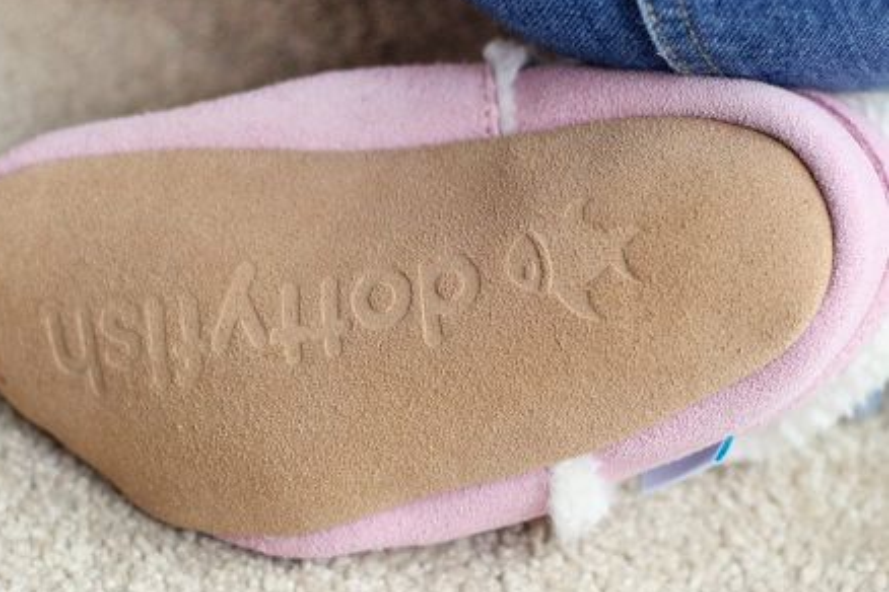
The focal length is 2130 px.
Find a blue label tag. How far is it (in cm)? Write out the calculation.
Pixel: (685, 467)
Edges: (640, 487), (733, 442)
Size in pixels = sqrt((733 - 640)^2 + (487 - 442)^2) = 103 px
Real size ≈ 1.7 cm
Depth = focal length * real size / size in pixels = 2130 * 1.7 / 103 = 35.2 cm
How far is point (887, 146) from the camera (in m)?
0.331
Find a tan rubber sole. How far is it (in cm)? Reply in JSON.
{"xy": [378, 307], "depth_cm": 33.5}
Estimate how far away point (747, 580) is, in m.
0.348
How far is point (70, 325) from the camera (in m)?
0.341
